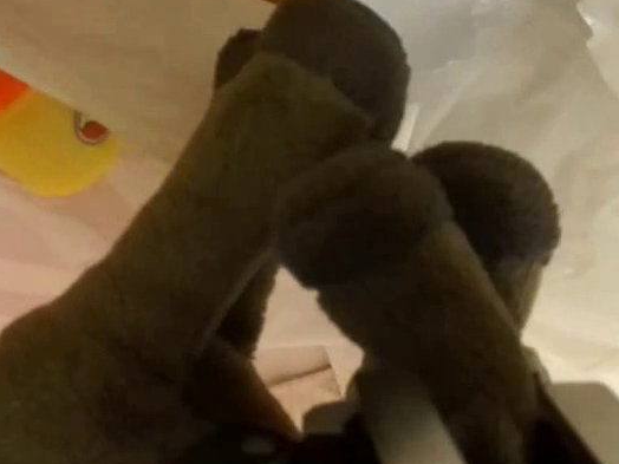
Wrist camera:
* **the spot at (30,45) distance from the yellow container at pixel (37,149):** 0.036m.
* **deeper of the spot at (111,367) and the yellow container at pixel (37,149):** The yellow container at pixel (37,149).
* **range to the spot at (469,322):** 0.128m.
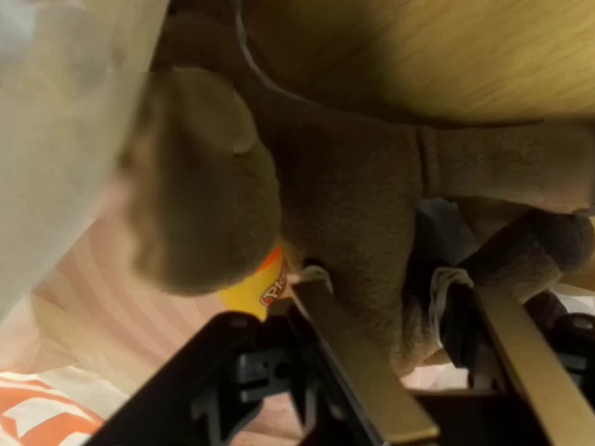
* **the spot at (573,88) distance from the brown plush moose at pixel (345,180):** 0.079m.
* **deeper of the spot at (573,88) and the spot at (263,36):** The spot at (263,36).
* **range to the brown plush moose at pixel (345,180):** 0.156m.
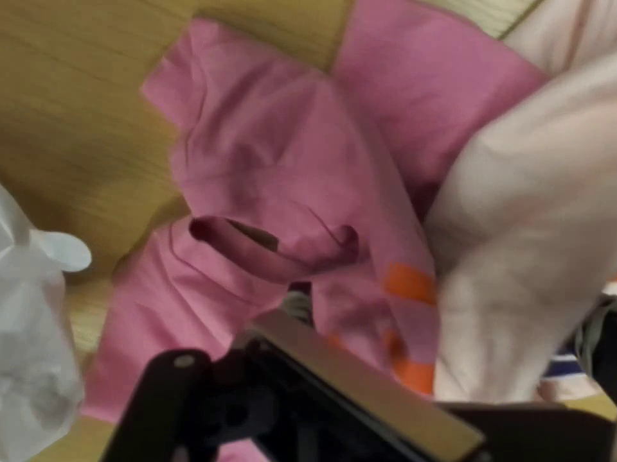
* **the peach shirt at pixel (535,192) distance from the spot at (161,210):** 0.156m.
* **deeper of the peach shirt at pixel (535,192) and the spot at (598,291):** The peach shirt at pixel (535,192).
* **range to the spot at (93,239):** 0.224m.
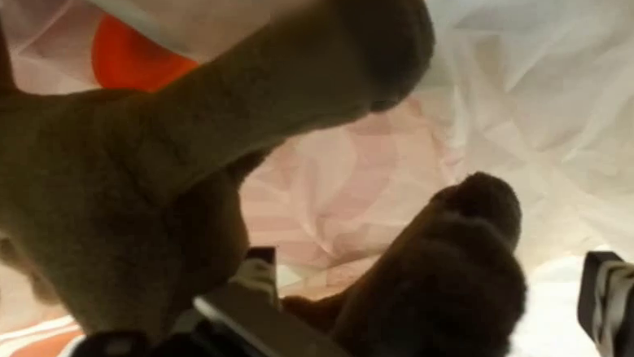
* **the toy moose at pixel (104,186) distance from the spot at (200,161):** 0.022m.
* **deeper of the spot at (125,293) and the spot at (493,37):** The spot at (493,37).
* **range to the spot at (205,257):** 0.145m.
